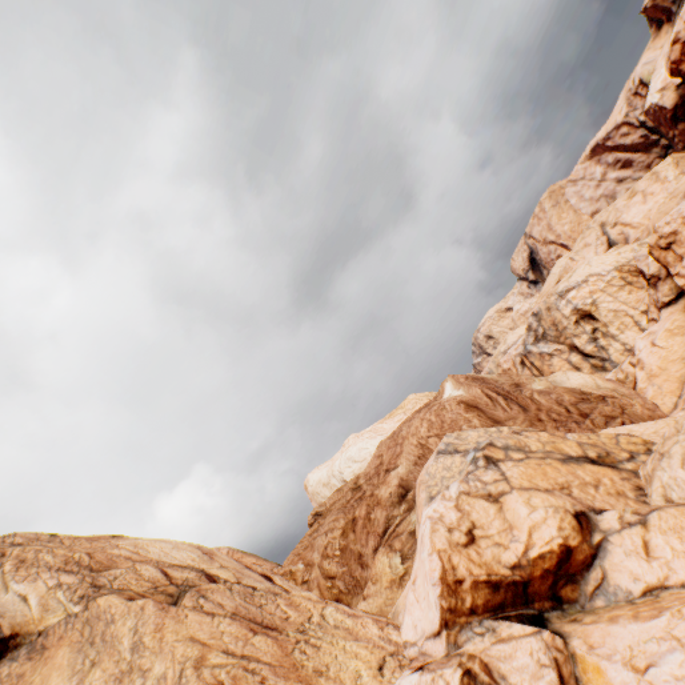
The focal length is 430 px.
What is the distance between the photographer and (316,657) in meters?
11.2

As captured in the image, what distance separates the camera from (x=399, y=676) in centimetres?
1079

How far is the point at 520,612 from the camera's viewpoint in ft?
34.6

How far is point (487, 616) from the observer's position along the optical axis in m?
10.6

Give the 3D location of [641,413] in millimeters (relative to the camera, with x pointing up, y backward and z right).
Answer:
(-4282, -24387, 17830)

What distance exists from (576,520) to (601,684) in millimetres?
3825

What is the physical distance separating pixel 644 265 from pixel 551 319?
10313 mm

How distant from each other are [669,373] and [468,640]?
87.5 feet

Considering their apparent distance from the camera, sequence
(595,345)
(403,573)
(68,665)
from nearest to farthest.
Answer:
(68,665)
(403,573)
(595,345)

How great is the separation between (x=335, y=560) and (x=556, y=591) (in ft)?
34.5

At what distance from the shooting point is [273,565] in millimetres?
21453

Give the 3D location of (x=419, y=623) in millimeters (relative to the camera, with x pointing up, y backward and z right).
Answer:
(-8670, -12757, 2395)

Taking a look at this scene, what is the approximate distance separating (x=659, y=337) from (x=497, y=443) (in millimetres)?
23240

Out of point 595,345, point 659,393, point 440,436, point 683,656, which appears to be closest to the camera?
point 683,656

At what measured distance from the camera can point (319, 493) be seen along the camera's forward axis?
38.7 metres

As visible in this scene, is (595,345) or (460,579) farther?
(595,345)

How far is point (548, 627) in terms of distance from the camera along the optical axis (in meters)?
10.2

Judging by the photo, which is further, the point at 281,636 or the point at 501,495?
the point at 501,495

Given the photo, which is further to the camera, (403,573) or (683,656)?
(403,573)

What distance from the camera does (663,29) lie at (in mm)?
69048

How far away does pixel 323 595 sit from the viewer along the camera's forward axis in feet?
59.9

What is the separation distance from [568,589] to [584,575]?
1.89 feet

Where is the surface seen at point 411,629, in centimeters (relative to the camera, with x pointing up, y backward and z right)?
(-899, -1292, 218)
